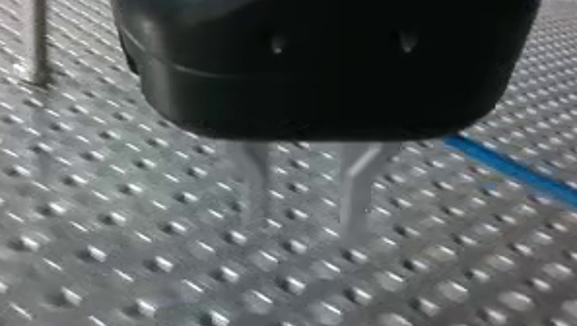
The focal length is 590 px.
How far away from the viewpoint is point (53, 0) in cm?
41.1

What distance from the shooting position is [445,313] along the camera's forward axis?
0.174 meters

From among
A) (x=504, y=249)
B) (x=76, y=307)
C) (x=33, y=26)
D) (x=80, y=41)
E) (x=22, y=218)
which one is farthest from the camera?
(x=80, y=41)

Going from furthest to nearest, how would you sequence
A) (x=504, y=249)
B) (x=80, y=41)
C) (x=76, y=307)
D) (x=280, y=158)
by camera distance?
1. (x=80, y=41)
2. (x=280, y=158)
3. (x=504, y=249)
4. (x=76, y=307)

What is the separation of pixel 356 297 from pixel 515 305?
0.165ft

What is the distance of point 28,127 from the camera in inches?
9.37

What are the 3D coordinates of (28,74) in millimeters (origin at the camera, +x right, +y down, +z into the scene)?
(-124, -42, 277)

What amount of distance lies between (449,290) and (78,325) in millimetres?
110

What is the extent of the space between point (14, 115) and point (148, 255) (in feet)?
0.363

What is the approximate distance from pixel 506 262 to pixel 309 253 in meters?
0.069

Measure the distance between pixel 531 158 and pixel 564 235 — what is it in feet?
0.230

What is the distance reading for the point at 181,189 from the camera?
0.213m

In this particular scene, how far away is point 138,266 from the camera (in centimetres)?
17.0

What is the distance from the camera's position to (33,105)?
10.11 inches

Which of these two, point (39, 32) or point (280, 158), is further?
point (39, 32)

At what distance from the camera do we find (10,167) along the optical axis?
8.17 inches

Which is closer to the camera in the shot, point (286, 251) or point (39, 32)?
point (286, 251)

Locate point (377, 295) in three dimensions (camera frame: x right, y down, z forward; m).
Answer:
(0.027, 0.040, 0.176)

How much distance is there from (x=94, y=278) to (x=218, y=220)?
0.163 feet

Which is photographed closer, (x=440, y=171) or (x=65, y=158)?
(x=65, y=158)

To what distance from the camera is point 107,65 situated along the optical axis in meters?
0.314

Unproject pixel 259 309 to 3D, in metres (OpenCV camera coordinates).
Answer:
(-0.008, 0.041, 0.162)

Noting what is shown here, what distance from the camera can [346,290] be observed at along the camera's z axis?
0.176m
